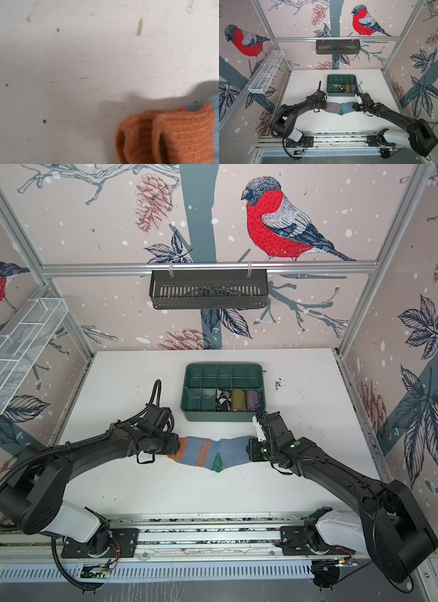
camera depth of pixel (178, 18): 4.1 in.
true distance pixel (46, 57) to pixel (178, 18): 2.6 in.
est. distance pixel (182, 141) to pixel (46, 64): 2.8 in.
pixel (198, 125) distance from lens: 3.8 in.
measured depth of pixel (46, 64): 4.1 in.
measured depth of pixel (182, 141): 3.8 in.
camera-to-pixel (46, 57) distance: 4.1 in.
sensor-to-pixel (211, 71) distance: 4.2 in.
